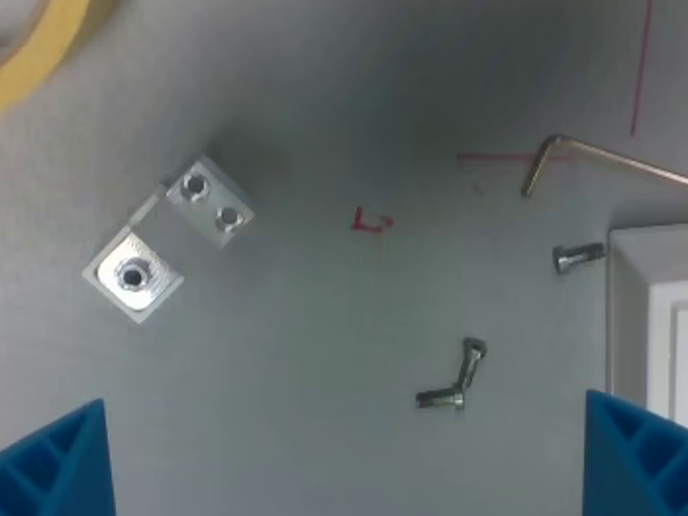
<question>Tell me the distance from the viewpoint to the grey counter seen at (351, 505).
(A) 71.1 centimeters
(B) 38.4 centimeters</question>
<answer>B</answer>
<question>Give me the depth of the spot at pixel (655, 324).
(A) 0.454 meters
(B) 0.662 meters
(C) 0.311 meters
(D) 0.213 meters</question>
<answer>C</answer>
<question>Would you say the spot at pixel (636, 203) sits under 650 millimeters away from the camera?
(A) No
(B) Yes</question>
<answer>B</answer>
